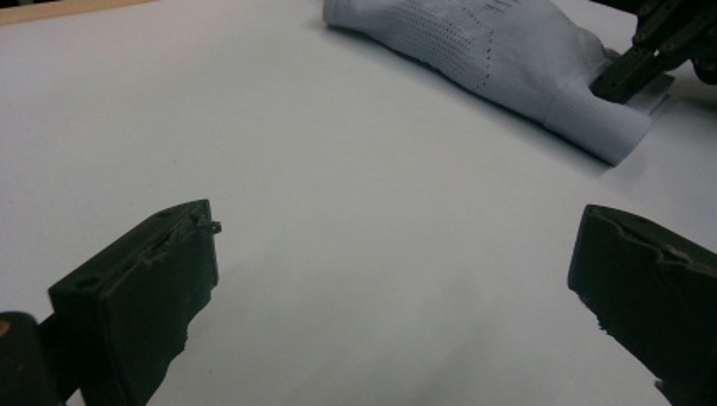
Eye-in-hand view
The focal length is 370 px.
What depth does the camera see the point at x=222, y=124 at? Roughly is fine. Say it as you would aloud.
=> nine inches
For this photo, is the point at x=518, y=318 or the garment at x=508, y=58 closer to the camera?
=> the point at x=518, y=318
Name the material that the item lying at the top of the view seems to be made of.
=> It seems to be made of a soft, knitted fabric.
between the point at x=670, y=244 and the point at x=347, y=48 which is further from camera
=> the point at x=347, y=48
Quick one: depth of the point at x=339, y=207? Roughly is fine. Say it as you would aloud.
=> eight inches
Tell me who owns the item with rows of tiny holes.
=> Can't tell from the photo.
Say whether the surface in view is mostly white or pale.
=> Yes, it is.
